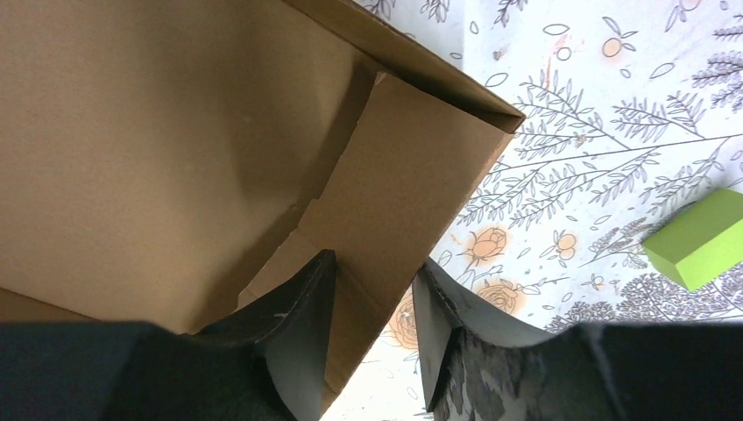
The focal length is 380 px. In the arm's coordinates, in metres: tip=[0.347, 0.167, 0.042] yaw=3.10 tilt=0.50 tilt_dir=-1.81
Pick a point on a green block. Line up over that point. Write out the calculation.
Green block: pixel (695, 247)
Going straight down, the gripper lands at: (373, 261)
Offset right in the picture ≈ 0.166 m
Offset up in the picture ≈ -0.016 m, ignoring height (the point only appears above the landing spot because of the viewpoint)
Picture right, in the arm's axes = (cos(yaw), sin(yaw)) = (cos(3.10), sin(3.10)) = (-0.999, 0.042)
Picture up, in the arm's axes = (-sin(yaw), cos(yaw)) = (-0.042, -0.999)
Move = offset right × picture right + offset up × picture up = 0.166 × (-0.999, 0.042) + (-0.016) × (-0.042, -0.999) = (-0.165, 0.023) m
Target = tip + move = (0.347, 0.167) + (-0.165, 0.023) = (0.182, 0.190) m
Distance to move = √((-0.165)² + 0.023²) = 0.167 m
Lined up before moving (within 0.02 m)? 0.167 ≥ 0.02, so no
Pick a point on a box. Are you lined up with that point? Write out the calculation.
Box: pixel (184, 104)
Going straight down, the gripper lands at: (373, 261)
Offset right in the picture ≈ -0.072 m
Offset up in the picture ≈ 0.058 m
Picture right, in the arm's axes = (cos(yaw), sin(yaw)) = (cos(3.10), sin(3.10)) = (-0.999, 0.042)
Picture up, in the arm's axes = (-sin(yaw), cos(yaw)) = (-0.042, -0.999)
Move = offset right × picture right + offset up × picture up = -0.072 × (-0.999, 0.042) + 0.058 × (-0.042, -0.999) = (0.069, -0.061) m
Target = tip + move = (0.347, 0.167) + (0.069, -0.061) = (0.416, 0.106) m
Distance to move = √(0.069² + (-0.061)²) = 0.092 m
Lined up (within 0.02 m)? 0.092 ≥ 0.02, so no
